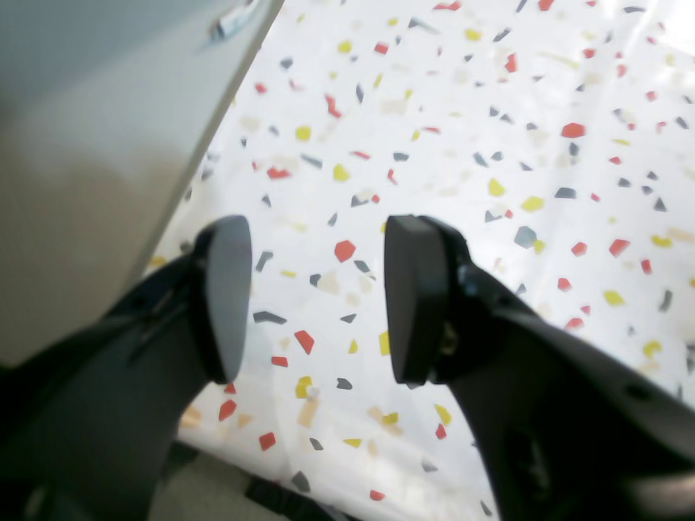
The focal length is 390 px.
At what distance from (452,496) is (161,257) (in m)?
0.211

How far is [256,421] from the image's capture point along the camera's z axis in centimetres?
21.2

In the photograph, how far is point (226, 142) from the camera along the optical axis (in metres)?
0.247

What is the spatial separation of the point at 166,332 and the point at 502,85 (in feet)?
0.913

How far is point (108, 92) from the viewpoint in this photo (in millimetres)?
261

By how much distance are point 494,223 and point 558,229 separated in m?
0.040

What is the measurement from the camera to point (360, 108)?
0.267m

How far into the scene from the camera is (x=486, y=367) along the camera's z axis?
8.2 cm

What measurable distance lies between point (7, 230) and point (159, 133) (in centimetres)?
11.4

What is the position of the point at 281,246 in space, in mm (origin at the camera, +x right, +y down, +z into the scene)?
(-41, -9, 242)

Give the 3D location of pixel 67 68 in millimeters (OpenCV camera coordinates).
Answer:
(-197, -135, 264)

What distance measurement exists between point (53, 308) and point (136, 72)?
0.551 ft

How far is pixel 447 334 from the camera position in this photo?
0.298 feet

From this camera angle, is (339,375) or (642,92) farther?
(642,92)

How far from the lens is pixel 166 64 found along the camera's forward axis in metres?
0.268

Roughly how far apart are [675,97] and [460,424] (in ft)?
0.874

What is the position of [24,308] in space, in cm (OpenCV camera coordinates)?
(-19.6, 2.9, 22.6)

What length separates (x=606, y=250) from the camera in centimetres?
25.3

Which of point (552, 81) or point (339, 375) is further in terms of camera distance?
point (552, 81)

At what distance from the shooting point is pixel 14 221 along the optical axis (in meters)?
0.238
